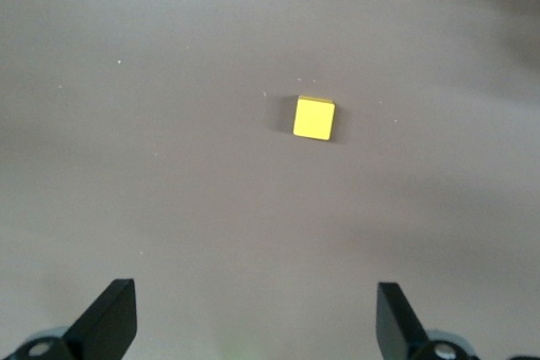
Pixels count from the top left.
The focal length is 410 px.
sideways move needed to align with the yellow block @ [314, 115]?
0.050 meters to the right.

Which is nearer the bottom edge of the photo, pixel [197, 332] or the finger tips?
Pixel [197, 332].

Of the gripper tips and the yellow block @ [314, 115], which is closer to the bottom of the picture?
The gripper tips.

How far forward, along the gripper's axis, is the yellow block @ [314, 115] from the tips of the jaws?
0.403 meters.

